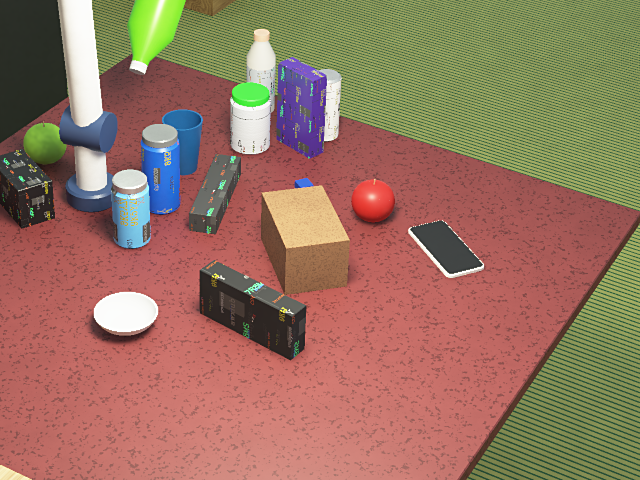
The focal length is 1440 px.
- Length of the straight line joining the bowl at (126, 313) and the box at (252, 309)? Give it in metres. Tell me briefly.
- The distance is about 0.22 m.
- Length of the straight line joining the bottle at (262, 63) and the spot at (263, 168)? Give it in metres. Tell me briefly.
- The distance is about 0.23 m.
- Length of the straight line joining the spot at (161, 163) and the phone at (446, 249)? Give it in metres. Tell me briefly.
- The distance is about 0.51 m.
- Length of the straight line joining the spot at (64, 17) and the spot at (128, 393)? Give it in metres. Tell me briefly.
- The distance is about 0.62 m.
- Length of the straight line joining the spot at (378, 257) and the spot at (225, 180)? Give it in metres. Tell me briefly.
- The distance is about 0.32 m.
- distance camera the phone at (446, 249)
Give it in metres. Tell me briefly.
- It's 2.47 m away.
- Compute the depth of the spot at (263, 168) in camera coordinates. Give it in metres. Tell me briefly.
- 2.68 m.
